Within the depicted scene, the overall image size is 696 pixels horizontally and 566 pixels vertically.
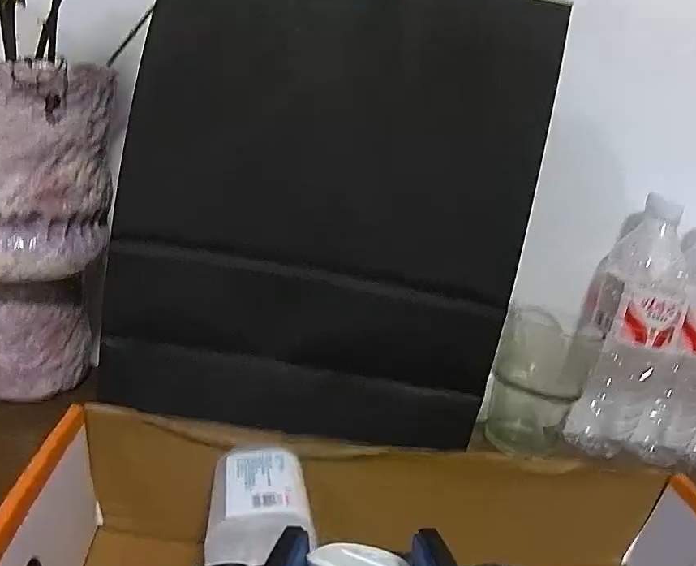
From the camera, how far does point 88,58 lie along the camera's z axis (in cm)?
44.0

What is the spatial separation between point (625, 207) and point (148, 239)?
37.6cm

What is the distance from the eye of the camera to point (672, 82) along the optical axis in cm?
44.9

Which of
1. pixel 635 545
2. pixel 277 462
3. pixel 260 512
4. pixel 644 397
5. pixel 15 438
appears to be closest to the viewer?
pixel 260 512

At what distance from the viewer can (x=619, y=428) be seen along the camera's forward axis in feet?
1.57

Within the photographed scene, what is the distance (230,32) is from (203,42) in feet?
0.06

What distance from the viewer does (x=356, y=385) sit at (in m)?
0.38

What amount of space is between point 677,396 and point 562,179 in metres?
0.21

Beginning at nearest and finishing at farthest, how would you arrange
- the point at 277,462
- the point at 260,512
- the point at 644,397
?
the point at 260,512, the point at 277,462, the point at 644,397

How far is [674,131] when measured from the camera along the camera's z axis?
0.46 m

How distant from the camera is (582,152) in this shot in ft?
1.53

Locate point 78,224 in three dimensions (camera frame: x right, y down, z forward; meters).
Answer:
(-0.182, -0.045, 0.383)

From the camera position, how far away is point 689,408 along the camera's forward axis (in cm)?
46.8

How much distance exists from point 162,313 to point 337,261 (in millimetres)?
114

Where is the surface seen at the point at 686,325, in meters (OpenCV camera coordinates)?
(0.278, 0.025, 0.444)

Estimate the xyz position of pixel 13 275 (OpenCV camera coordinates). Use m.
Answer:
(-0.217, -0.013, 0.353)

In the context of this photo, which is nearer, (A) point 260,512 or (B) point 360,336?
(A) point 260,512

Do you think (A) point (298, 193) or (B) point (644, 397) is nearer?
(A) point (298, 193)

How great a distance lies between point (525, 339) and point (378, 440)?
0.514 ft

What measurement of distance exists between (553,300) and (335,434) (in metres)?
0.23

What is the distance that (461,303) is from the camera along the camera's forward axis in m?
0.37

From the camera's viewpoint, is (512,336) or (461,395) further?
(512,336)

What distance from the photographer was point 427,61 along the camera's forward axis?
1.141 feet
